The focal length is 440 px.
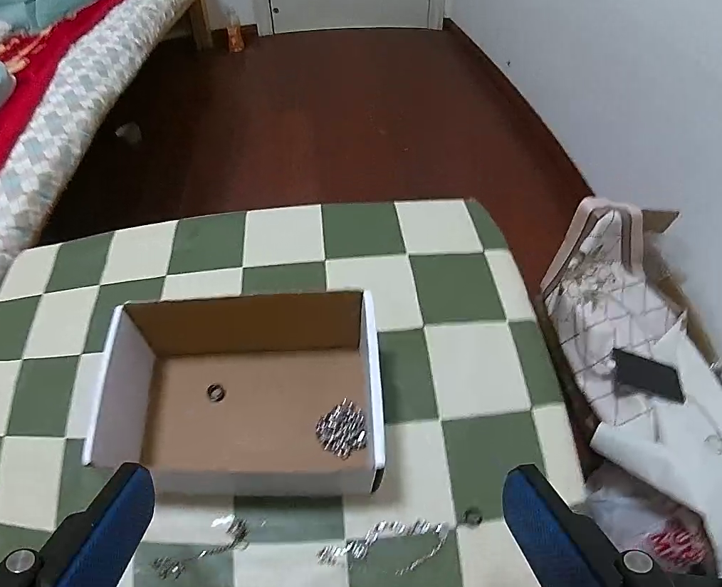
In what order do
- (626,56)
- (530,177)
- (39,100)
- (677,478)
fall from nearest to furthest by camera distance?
(677,478) < (39,100) < (626,56) < (530,177)

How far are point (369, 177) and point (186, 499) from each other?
1052 millimetres

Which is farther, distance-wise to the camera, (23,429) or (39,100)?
(39,100)

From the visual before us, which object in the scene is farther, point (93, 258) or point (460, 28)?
point (460, 28)

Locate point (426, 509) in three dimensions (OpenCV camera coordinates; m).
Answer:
(0.047, 0.146, 0.273)

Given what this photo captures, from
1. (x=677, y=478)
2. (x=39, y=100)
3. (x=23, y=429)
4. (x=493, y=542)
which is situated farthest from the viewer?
(x=39, y=100)

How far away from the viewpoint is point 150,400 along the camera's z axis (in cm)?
31.3

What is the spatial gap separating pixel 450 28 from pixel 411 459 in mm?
2296

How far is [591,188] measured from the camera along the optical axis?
3.604 ft

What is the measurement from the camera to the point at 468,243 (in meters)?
0.423

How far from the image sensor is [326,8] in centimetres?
188.2

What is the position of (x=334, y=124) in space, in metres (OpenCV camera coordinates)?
(-0.079, -0.557, 1.371)

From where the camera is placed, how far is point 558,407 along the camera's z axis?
0.320 m

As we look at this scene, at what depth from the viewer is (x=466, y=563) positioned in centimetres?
24.9

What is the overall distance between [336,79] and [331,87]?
0.084m

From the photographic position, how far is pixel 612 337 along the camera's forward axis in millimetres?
644

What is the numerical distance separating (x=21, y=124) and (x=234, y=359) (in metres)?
0.666

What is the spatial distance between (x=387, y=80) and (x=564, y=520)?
175.2 cm

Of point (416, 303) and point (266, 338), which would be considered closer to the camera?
point (266, 338)

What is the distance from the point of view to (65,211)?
1134mm

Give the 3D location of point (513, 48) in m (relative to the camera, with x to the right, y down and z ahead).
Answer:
(0.580, -0.933, 1.403)

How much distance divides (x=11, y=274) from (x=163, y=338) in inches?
10.97

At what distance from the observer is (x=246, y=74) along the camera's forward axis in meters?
1.644
